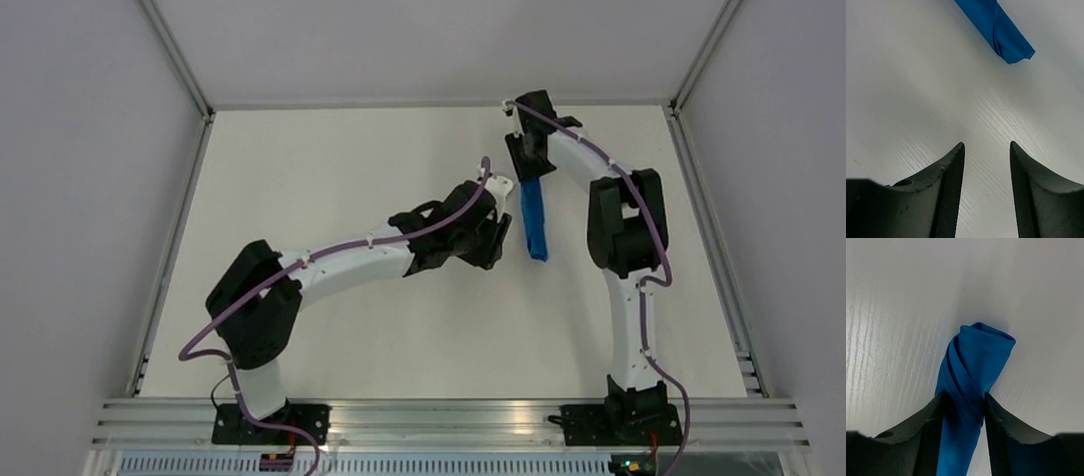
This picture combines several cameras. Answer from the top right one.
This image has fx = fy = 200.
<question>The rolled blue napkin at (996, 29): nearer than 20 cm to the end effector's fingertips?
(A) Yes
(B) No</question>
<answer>(A)</answer>
